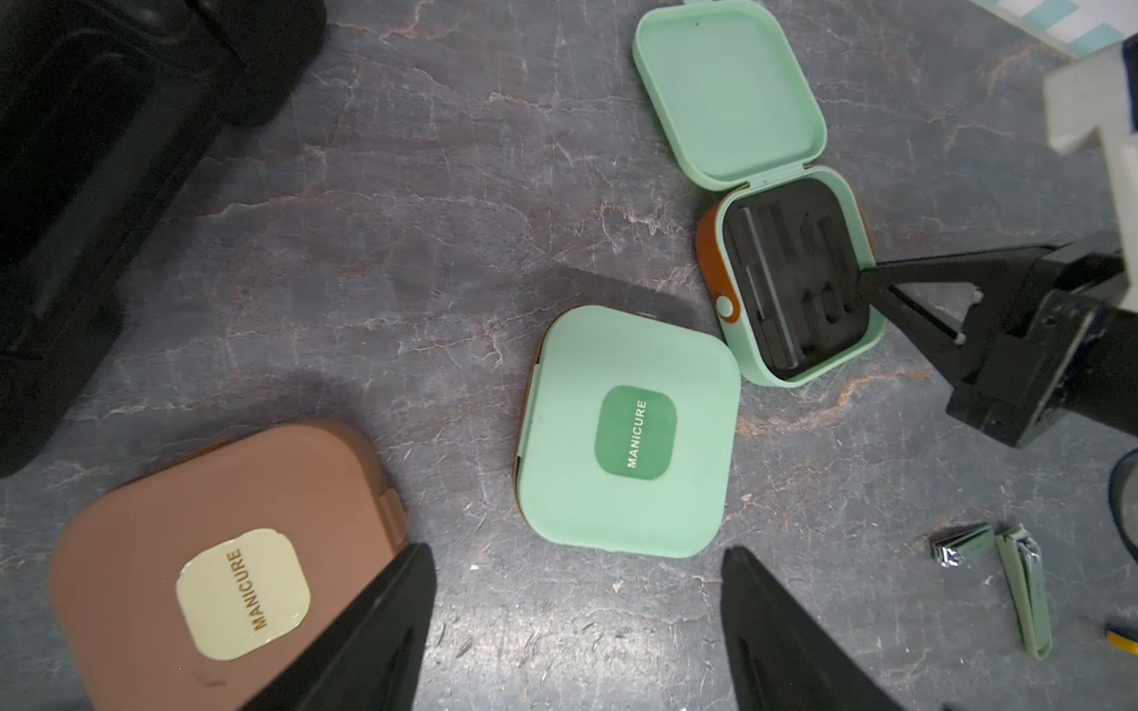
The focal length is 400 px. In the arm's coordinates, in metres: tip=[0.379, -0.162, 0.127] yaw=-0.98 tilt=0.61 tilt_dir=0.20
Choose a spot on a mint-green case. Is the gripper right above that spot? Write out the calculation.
Mint-green case: pixel (626, 440)
Going straight down, the gripper lands at: (523, 484)
Offset right in the image ≈ 0.049 m
Offset up in the image ≈ 0.017 m
Image right, in the arm's axes = (cos(yaw), sin(yaw)) = (cos(-0.98), sin(-0.98)) = (0.557, -0.830)
Image up, in the arm's axes = (-sin(yaw), cos(yaw)) = (0.830, 0.557)
Move = offset right · image right + offset up · image up = 0.049 · (0.557, -0.830) + 0.017 · (0.830, 0.557) = (0.041, -0.031) m
Goal = tip + move = (0.379, -0.162) + (0.041, -0.031) = (0.420, -0.193) m
Length of the move = √(0.041² + (-0.031)²) = 0.051 m
Lined up (within 0.02 m)? 0.051 ≥ 0.02, so no
